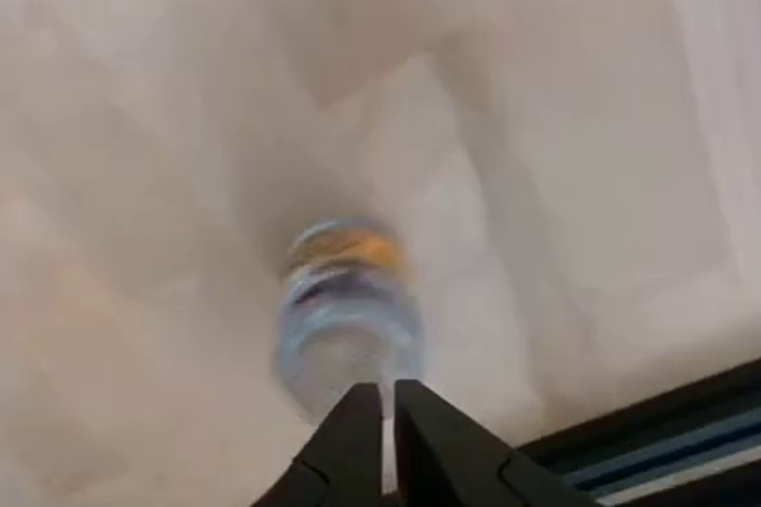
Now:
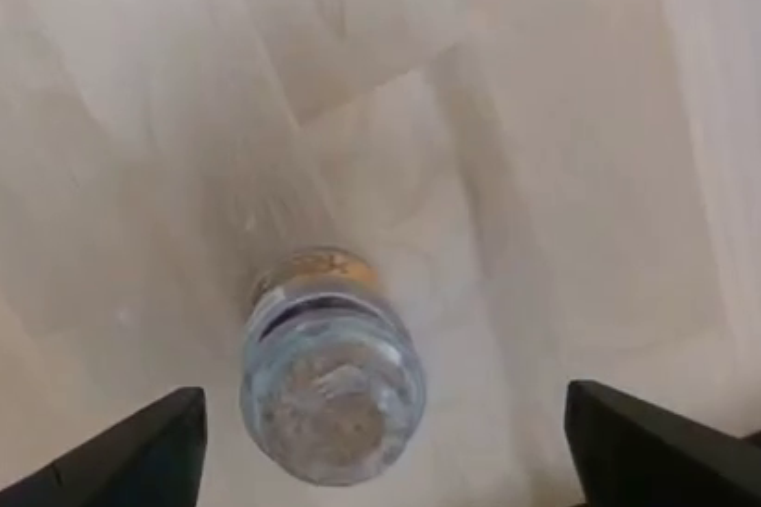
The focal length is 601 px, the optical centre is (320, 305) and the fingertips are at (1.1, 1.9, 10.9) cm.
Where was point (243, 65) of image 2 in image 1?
[260, 54]
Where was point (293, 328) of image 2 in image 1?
[313, 307]
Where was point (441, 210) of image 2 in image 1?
[450, 176]
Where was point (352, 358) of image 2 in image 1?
[358, 335]
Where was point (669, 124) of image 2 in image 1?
[673, 79]
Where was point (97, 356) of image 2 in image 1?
[168, 317]
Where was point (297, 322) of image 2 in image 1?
[315, 302]
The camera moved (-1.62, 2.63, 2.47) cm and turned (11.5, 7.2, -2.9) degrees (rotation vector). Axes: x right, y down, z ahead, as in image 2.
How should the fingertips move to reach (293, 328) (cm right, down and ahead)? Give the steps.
In image 1: (313, 307)
Lens distortion: small
Without the rotation = (313, 307) rotated by (-11.5, -7.2, 2.9) degrees = (233, 428)
Disparity in y = 428 − 328 = 100 px
Pixels from centre = 428 − 305 = 123 px
Depth = (focal length × move down − pixels from centre × move ahead) ÷ disparity = (601 × 2.63 − 123 × 2.47) ÷ 100 = (1580.63 − 303.81) ÷ 100 = 1276.82 ÷ 100 = 12.8 cm
Right of the camera = (x − centre x) × depth ÷ focal length = (293 − 320) × 12.8 ÷ 601 = -0.6 cm
Down from the camera = (y − centre y) × depth ÷ focal length = (328 − 305) × 12.8 ÷ 601 = 0.5 cm
From the fingertips = (right, down, depth) − fingertips = (-0.6, 0.5, 12.8) − (1.1, 1.9, 10.9) = (-1.7, -1.4, 1.9) cm
Would the fingertips close on that exact spot? no
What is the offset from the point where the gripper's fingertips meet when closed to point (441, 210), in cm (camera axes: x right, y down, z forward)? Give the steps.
In image 1: (450, 176)
Lens distortion: small
Without the rotation = (450, 176) rotated by (-11.5, -7.2, 2.9) degrees = (374, 304)
Disparity in y = 304 − 210 = 94 px
Pixels from centre = 304 − 305 = -1 px
Depth = (focal length × move down − pixels from centre × move ahead) ÷ disparity = (601 × 2.63 − (-1) × 2.47) ÷ 94 = (1580.63 − (-2.47)) ÷ 94 = 1583.1 ÷ 94 = 16.8 cm
Right of the camera = (x − centre x) × depth ÷ focal length = (441 − 320) × 16.8 ÷ 601 = 3.4 cm
Down from the camera = (y − centre y) × depth ÷ focal length = (210 − 305) × 16.8 ÷ 601 = -2.7 cm
From the fingertips = (right, down, depth) − fingertips = (3.4, -2.7, 16.8) − (1.1, 1.9, 10.9) = (2.3, -4.6, 5.9) cm
Would the fingertips close on that exact spot? no
